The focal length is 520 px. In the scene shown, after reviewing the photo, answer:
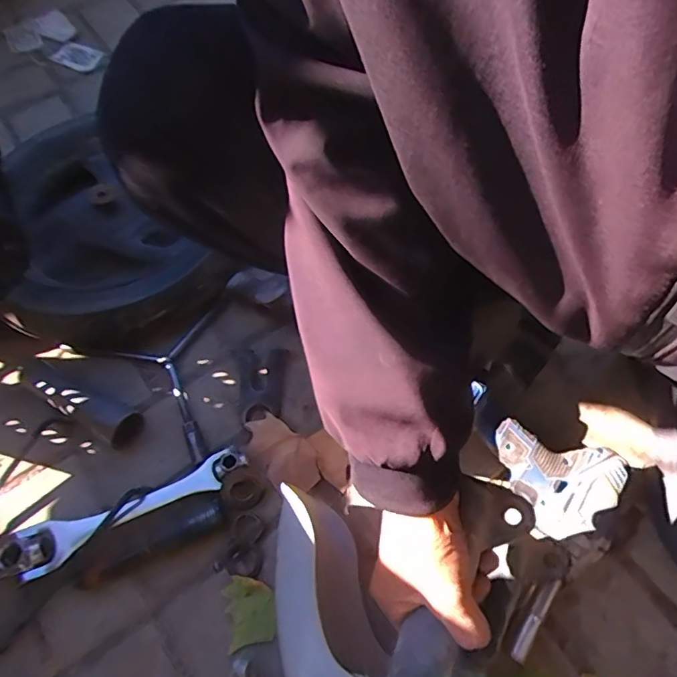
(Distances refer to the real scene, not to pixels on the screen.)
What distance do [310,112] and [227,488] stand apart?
0.393 m

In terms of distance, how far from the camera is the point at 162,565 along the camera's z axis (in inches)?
19.72

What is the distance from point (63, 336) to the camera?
607 mm

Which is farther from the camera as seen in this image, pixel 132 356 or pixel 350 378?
pixel 132 356

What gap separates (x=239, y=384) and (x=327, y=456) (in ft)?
0.435

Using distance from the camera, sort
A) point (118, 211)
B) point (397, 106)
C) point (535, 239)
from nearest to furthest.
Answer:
point (397, 106), point (535, 239), point (118, 211)

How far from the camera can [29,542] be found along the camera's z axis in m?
0.495

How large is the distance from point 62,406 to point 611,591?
58.9cm

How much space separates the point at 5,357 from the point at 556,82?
2.158ft

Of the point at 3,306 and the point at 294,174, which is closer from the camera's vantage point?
the point at 294,174

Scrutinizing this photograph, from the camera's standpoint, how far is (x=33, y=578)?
0.485 metres

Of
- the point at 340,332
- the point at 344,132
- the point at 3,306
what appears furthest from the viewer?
the point at 3,306

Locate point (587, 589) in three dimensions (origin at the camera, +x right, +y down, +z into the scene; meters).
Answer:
(0.237, 0.239, 0.493)

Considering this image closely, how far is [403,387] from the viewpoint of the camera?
0.274m

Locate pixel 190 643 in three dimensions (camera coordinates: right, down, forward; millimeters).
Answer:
(-136, 281, 477)

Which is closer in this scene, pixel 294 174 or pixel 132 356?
pixel 294 174

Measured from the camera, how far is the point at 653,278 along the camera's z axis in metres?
0.162

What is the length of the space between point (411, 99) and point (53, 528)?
0.529m

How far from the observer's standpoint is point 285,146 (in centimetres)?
24.8

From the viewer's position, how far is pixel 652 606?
0.487m

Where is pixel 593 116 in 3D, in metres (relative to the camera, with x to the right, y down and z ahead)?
(0.070, -0.061, 0.143)

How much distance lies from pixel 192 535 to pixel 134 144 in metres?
0.381

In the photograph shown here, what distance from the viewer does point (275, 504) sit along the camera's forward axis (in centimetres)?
53.3
